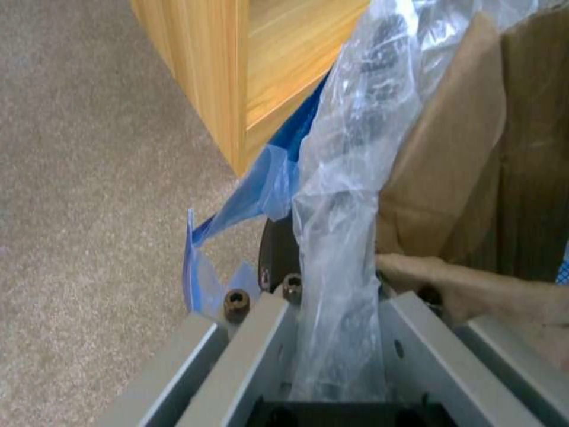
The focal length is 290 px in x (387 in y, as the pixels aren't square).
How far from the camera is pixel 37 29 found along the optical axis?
567mm

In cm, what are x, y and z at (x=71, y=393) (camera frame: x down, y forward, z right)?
(17.5, 37.6, -28.0)

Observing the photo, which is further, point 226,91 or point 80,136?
point 80,136

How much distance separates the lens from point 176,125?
53.4 cm

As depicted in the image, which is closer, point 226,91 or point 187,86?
point 226,91

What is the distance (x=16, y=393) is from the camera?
1.208ft

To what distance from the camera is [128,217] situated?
465 millimetres

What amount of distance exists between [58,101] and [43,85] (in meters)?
0.04

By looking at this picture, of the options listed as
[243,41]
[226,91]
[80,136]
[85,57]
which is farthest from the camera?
[85,57]

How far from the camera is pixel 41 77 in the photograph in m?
0.53

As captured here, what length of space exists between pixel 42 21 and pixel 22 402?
0.54 meters

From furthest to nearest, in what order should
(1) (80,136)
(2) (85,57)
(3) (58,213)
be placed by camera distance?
(2) (85,57) > (1) (80,136) > (3) (58,213)

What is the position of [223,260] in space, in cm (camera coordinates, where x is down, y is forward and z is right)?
(5.4, 46.3, -9.7)

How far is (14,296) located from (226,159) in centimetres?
34.3

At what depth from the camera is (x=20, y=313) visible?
1.308 ft

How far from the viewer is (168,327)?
41.8 cm

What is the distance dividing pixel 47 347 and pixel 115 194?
0.19 m

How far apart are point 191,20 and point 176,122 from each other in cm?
17.1

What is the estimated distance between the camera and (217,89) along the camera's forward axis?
16.95 inches

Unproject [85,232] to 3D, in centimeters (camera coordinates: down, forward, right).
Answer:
(2.0, 44.7, -31.1)

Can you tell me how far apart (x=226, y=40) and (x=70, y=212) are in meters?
0.33

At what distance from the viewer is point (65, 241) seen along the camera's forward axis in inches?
17.30

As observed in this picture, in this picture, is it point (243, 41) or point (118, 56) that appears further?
point (118, 56)
